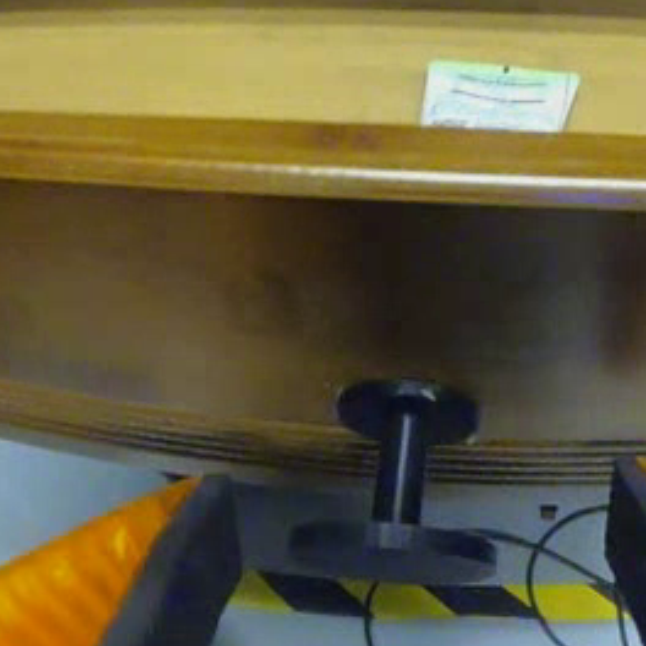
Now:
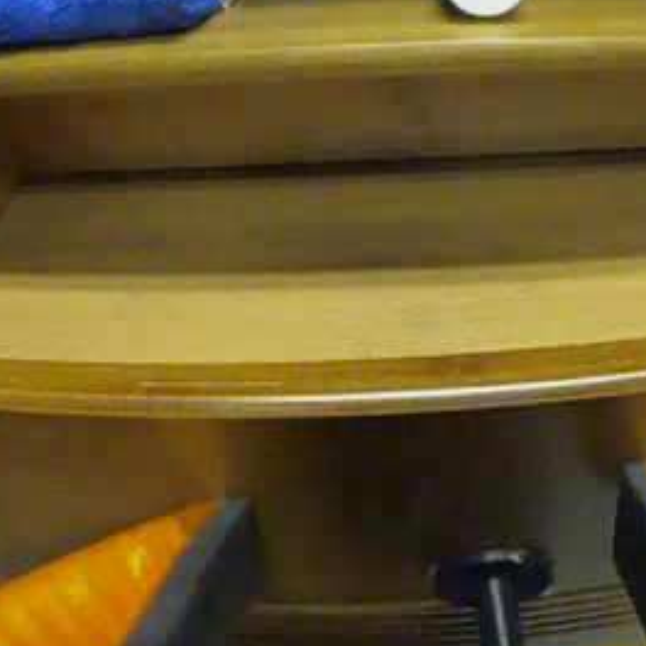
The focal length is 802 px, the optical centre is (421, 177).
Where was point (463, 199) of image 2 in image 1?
out of view
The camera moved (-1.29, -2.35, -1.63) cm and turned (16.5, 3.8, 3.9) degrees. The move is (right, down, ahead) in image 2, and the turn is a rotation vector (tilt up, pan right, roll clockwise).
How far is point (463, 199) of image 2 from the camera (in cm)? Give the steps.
In image 1: out of view, so can't triangulate
Depth ≈ 40.4 cm
